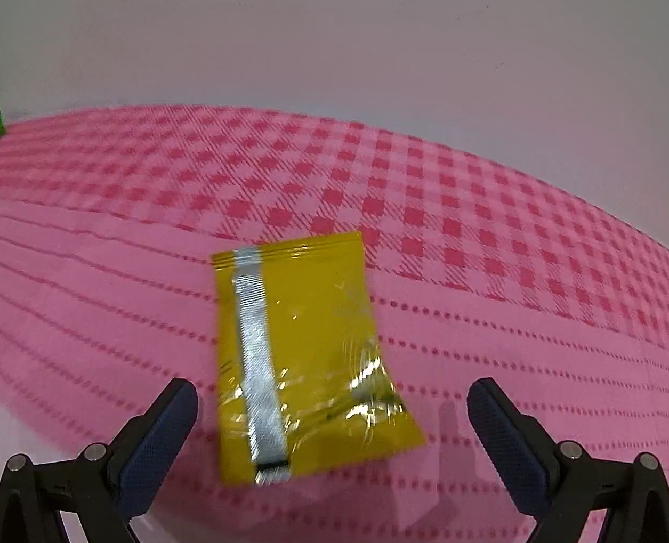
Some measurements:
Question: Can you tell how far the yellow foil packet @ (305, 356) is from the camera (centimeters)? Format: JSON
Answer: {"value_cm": 12.1}

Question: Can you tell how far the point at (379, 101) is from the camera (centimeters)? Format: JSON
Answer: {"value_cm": 25.6}

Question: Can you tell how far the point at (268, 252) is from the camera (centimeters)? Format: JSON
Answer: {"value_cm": 14.9}

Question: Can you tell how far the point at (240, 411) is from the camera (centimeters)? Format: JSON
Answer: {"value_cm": 10.8}

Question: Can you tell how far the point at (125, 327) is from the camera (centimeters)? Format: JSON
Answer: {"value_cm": 13.4}

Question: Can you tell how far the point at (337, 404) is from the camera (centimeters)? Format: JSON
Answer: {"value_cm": 11.2}

